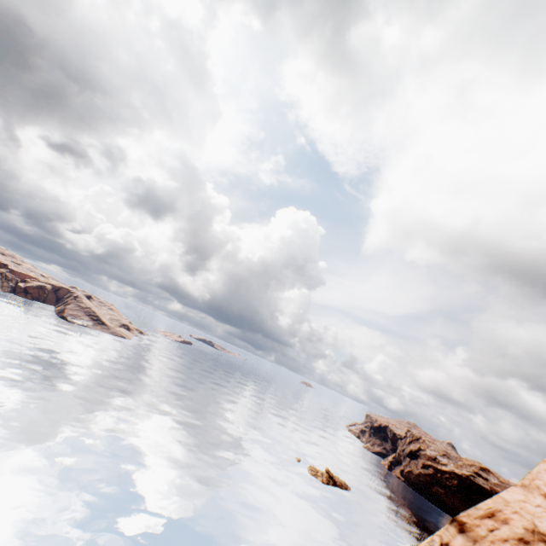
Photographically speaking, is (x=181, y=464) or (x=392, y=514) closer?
(x=181, y=464)

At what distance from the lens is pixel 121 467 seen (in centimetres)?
3700

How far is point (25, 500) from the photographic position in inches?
1034

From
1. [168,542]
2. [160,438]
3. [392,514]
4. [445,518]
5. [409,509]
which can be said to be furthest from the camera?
[445,518]

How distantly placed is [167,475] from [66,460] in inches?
519

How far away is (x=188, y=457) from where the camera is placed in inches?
1841

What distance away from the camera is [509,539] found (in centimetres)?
3350

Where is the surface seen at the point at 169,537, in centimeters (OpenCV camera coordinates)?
(-1105, 2823, 2909)

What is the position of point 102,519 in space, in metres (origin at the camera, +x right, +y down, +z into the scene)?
(-17.38, 25.13, 27.88)

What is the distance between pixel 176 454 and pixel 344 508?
113ft

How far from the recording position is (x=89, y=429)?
42312 millimetres

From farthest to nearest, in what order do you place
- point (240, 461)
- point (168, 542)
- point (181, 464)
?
point (240, 461), point (181, 464), point (168, 542)

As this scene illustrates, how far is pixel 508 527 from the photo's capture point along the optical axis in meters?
34.3

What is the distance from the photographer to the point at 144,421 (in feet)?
173

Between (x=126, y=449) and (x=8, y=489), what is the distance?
53.3 feet

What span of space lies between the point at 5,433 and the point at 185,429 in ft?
100

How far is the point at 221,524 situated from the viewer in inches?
1352

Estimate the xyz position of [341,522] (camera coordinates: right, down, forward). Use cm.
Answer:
(1187, 4313, 4719)

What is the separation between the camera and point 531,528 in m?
32.9

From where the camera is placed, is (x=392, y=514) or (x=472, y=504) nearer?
(x=392, y=514)

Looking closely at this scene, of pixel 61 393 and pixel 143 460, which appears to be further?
pixel 61 393

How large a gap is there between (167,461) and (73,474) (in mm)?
14231

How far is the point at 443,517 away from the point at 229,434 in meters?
61.1
